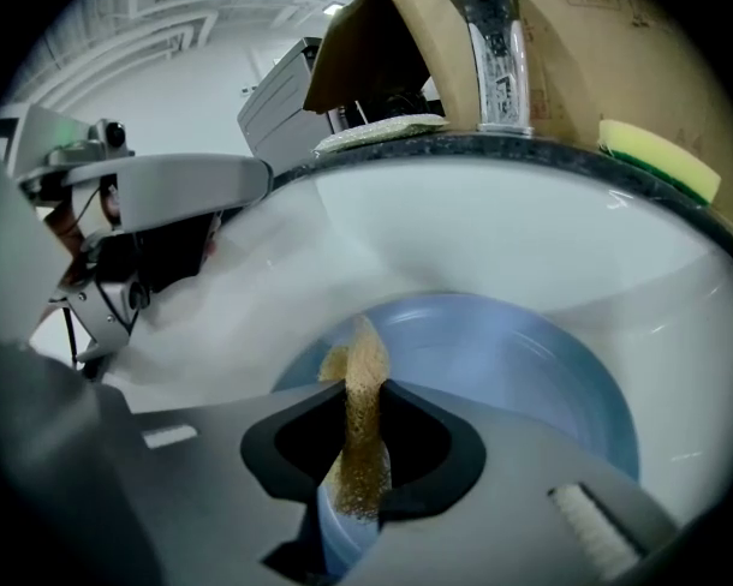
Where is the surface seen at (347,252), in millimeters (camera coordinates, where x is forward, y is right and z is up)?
(235, -25, 53)

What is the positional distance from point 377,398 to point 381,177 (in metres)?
0.178

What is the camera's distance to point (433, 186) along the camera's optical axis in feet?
0.424

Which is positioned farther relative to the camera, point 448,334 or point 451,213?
point 448,334

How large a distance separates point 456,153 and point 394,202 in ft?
0.240

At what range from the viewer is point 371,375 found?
0.319 ft

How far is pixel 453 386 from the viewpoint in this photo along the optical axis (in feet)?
0.455

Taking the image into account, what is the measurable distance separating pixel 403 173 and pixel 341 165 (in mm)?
68

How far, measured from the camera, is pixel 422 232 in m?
0.164

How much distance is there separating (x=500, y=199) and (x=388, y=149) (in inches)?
3.74

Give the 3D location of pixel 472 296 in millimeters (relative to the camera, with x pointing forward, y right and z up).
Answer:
(161, 104, -3)

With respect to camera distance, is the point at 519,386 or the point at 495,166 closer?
the point at 495,166

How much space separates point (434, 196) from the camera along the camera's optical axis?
0.134m

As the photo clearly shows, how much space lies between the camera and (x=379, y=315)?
171 mm

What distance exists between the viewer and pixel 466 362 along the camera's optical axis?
0.478 feet

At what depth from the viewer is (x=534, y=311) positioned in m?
0.127

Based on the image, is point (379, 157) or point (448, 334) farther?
point (448, 334)

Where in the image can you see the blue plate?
(523,372)
